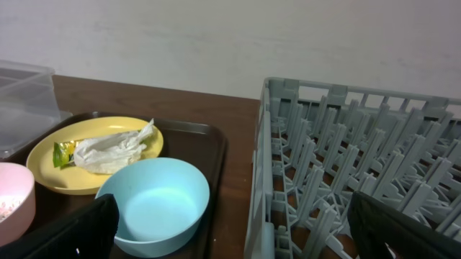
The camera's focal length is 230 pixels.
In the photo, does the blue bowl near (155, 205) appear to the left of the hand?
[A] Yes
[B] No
A
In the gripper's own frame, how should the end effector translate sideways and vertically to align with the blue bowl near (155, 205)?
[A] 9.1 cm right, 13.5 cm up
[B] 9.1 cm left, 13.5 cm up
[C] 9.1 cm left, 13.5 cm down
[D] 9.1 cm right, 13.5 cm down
C
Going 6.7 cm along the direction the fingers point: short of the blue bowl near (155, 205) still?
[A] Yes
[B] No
A
